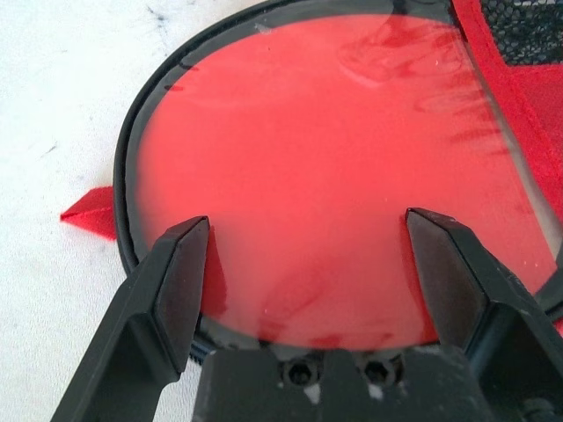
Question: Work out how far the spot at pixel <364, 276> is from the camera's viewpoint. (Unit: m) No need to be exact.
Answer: I'd estimate 0.12m.

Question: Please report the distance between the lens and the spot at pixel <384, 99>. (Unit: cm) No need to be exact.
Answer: Around 15cm.

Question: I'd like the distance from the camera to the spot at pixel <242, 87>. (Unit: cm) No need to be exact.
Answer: Somewhere near 16cm.

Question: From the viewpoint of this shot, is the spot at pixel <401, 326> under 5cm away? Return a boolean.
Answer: false

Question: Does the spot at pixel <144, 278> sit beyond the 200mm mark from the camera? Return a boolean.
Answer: false

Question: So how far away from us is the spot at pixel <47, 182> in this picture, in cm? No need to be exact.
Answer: The camera is 16cm from the spot at pixel <47, 182>.

